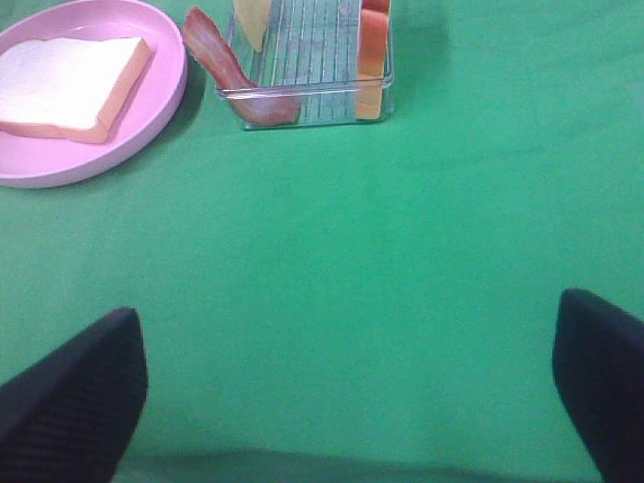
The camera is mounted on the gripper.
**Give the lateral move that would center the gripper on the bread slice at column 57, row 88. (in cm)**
21.3 to the left

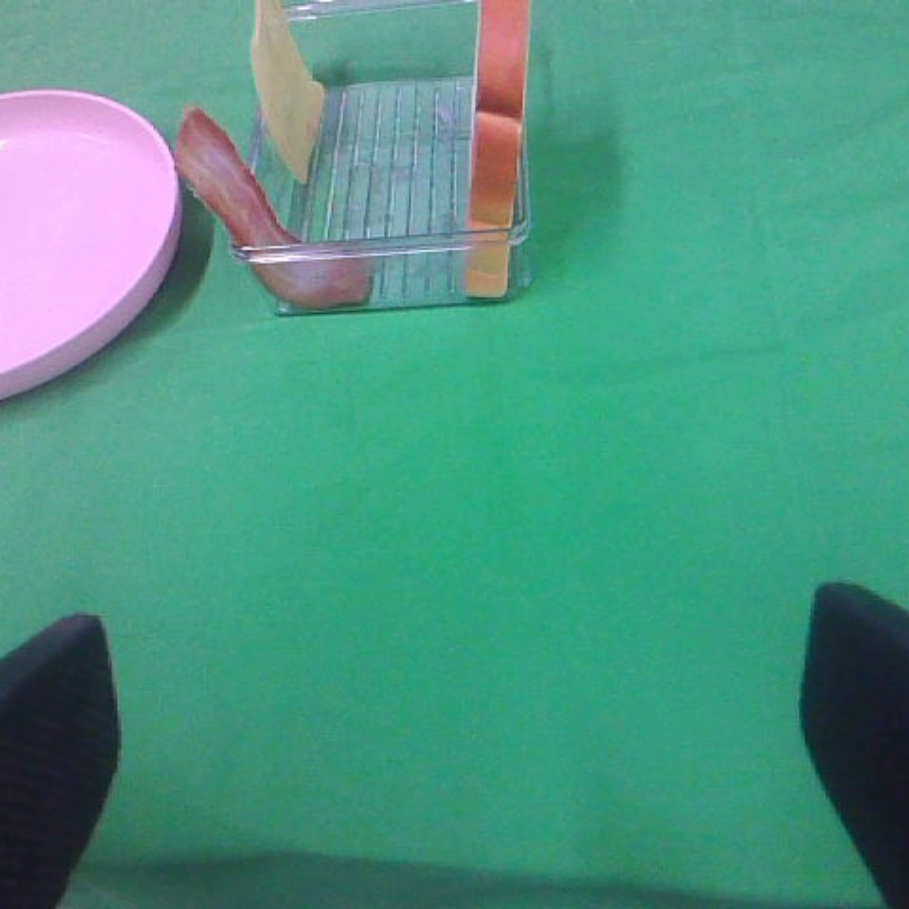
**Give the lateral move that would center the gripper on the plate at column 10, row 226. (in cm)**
21.1 to the left

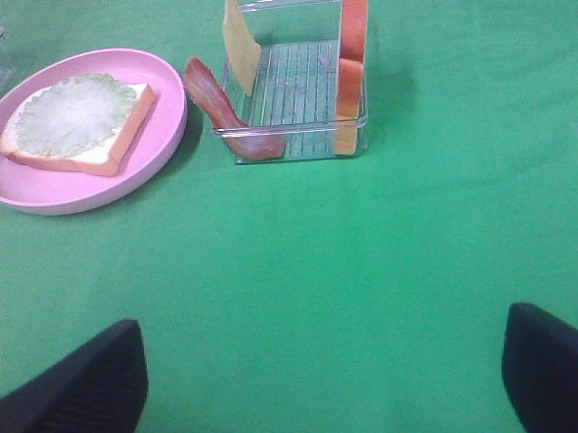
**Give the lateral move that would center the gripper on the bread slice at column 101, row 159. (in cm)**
18.0 to the left

